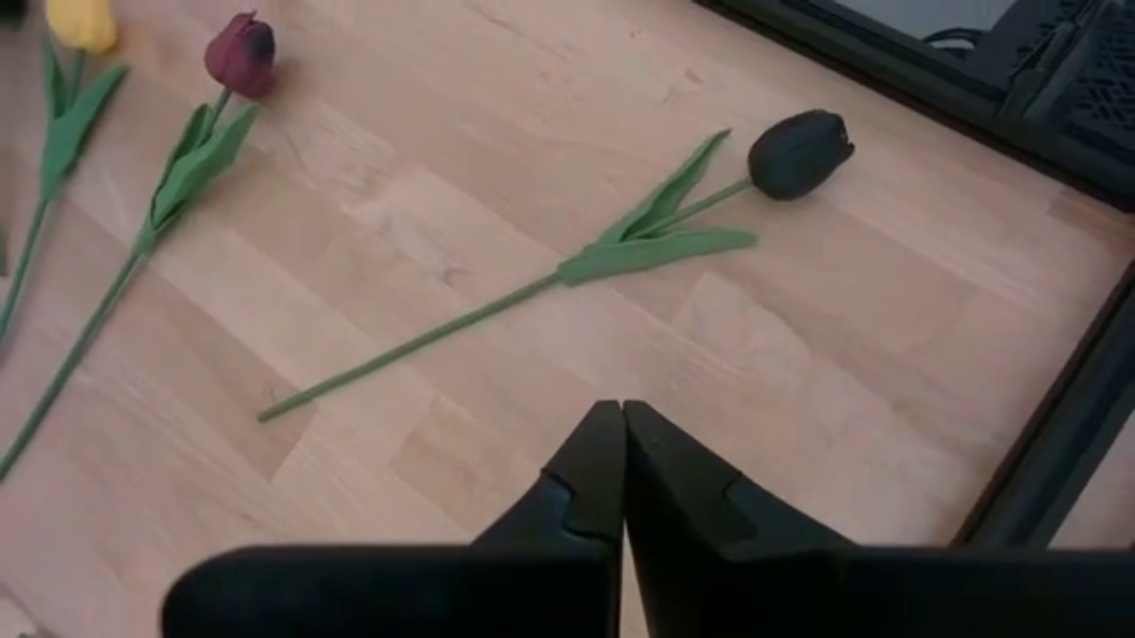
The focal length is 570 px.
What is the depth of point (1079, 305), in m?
0.262
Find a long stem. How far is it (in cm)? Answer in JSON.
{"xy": [139, 254], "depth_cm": 34.6}
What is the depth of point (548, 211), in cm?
31.1
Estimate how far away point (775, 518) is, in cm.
6.3
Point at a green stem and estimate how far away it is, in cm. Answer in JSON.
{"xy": [541, 284], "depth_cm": 30.2}
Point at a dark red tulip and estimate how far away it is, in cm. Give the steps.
Location: (242, 50)
Opposite edges: (223, 84), (271, 32)
Apparent span = sqrt((271 - 223)^2 + (84 - 32)^2) = 71 px
Real span: about 4.1 cm
Distance = focal length * real span / apparent span = 570 * 4.1 / 71 = 32.9 cm
